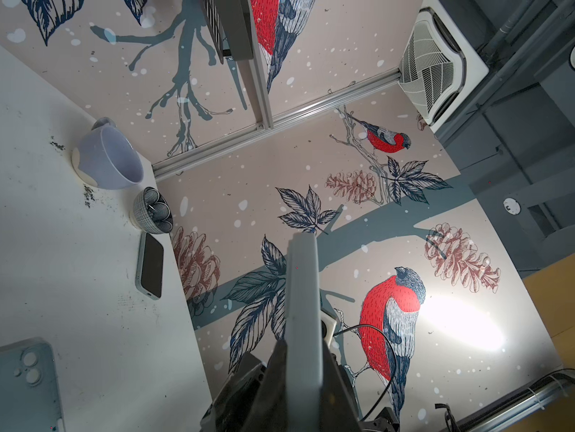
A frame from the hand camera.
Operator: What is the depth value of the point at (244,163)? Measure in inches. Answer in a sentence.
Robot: The range from the camera to the point at (244,163) is 33.9 inches.
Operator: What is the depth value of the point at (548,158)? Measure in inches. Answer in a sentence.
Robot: The range from the camera to the point at (548,158) is 86.4 inches.
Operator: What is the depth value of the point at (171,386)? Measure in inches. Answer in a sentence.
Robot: The range from the camera to the point at (171,386) is 20.4 inches.
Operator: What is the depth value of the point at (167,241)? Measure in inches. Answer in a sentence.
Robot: The range from the camera to the point at (167,241) is 28.7 inches.
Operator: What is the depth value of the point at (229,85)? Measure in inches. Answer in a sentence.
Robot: The range from the camera to the point at (229,85) is 27.1 inches.
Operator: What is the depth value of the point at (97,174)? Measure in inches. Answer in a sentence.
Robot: The range from the camera to the point at (97,174) is 18.5 inches.
